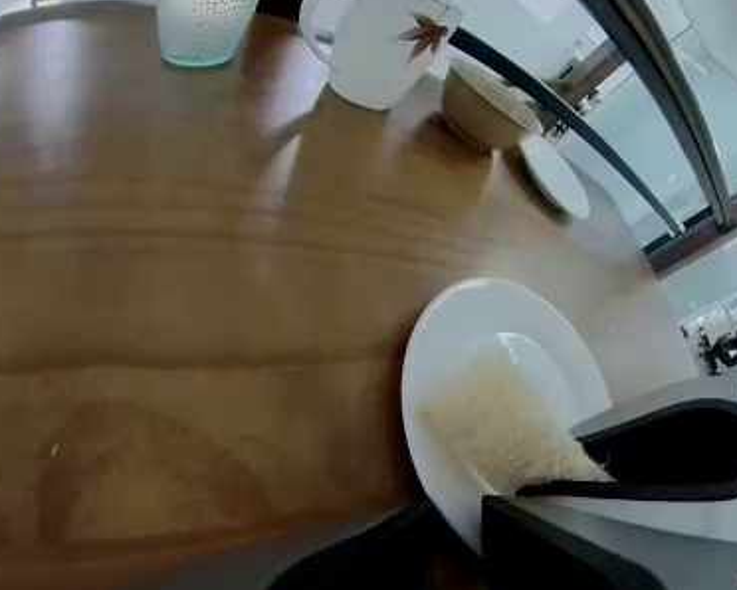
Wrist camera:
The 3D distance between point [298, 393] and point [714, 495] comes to 0.136 metres.
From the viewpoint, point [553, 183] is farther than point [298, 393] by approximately 0.217 metres.
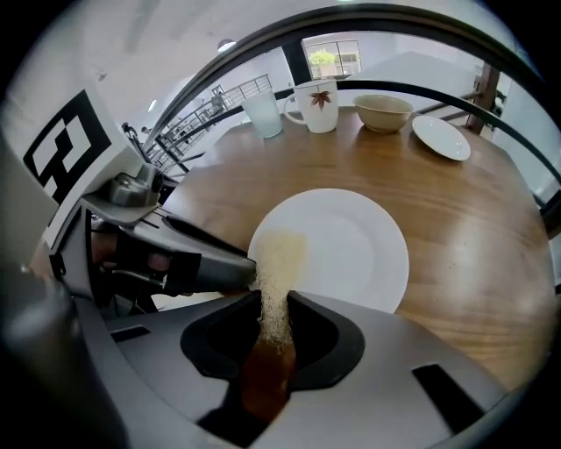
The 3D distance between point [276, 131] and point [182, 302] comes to 0.382 metres.
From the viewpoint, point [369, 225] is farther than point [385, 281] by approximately 0.026 metres.
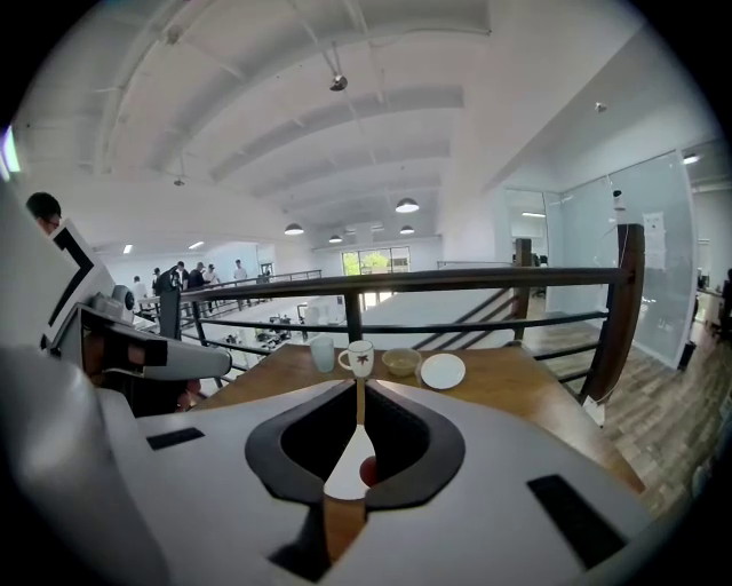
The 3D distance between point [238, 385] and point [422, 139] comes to 3.883 metres.
